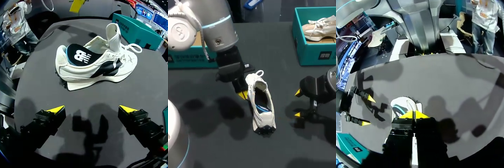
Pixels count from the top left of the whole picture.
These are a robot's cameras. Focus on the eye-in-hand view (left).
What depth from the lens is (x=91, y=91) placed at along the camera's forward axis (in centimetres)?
22.3

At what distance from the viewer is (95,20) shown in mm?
591

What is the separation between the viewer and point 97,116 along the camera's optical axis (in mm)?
189

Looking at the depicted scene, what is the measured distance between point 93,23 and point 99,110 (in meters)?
0.719

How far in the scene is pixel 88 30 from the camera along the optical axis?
42.5cm

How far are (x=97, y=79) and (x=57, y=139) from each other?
0.714 feet

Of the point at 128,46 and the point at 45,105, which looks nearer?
the point at 128,46

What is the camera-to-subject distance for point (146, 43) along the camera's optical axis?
11.61 inches

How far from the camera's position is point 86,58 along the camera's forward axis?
18.2cm

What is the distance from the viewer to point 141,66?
26.1 centimetres

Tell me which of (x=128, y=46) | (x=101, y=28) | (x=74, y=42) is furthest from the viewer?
(x=101, y=28)

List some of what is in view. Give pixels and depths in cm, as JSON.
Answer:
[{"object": "shoe", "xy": [97, 64], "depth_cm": 15.7}, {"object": "dark insole", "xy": [80, 56], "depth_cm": 17.0}]

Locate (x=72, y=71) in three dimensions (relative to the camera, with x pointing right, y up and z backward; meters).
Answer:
(-0.025, 0.028, -0.163)

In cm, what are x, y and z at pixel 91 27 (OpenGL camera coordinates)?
(5.0, 44.5, -46.0)

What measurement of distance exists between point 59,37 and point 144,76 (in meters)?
0.524

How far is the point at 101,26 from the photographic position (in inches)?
19.02

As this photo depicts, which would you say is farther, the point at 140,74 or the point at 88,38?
the point at 88,38

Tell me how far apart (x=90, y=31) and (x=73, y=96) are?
0.447 meters
